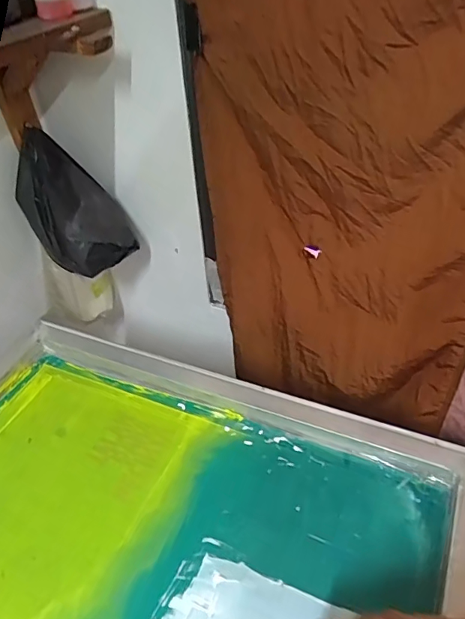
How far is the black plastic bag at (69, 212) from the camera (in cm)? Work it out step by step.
Opposite edges: (24, 128), (120, 262)
True span ~ 27.7 cm
Span in the image = sqrt((120 - 24)**2 + (262 - 128)**2) = 165 px
Focal length ~ 480 px
Depth = focal length * true span / span in the image = 480 * 27.7 / 165 = 80.6 cm
